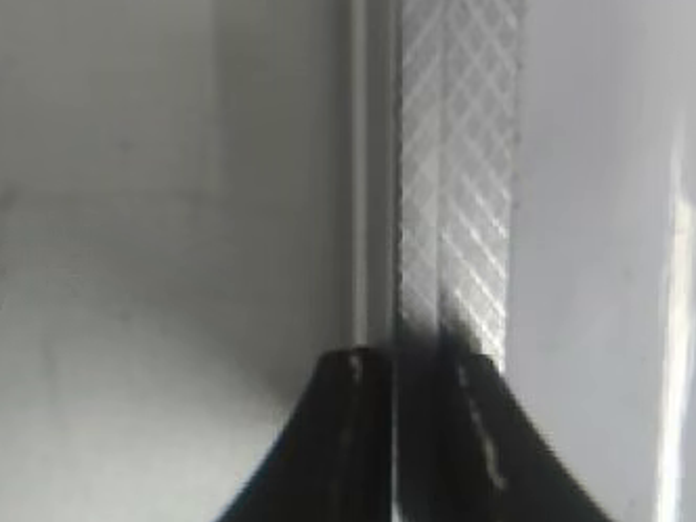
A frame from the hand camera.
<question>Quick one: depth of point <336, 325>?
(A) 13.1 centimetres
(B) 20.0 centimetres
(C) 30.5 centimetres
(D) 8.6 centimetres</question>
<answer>(A)</answer>
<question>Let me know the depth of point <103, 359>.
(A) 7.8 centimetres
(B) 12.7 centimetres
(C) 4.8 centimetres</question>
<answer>(B)</answer>
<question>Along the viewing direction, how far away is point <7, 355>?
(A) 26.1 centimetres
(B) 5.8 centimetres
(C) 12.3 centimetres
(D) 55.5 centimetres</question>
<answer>(C)</answer>
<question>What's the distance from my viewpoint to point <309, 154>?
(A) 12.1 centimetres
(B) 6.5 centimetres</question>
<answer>(A)</answer>
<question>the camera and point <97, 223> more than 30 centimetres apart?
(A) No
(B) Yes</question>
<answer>(A)</answer>
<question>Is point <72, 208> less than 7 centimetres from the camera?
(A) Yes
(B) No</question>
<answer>(B)</answer>
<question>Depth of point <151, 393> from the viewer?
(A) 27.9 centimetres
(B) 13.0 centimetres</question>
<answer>(B)</answer>
